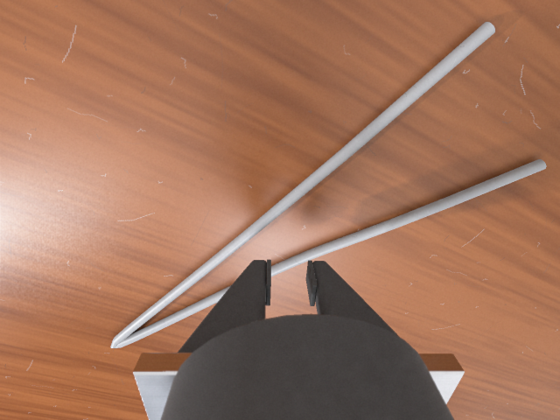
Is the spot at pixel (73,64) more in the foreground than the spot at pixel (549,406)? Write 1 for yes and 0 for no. 1
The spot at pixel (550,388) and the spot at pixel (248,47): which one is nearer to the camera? spot at pixel (248,47)
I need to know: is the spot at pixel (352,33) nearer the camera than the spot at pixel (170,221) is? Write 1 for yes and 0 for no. 1
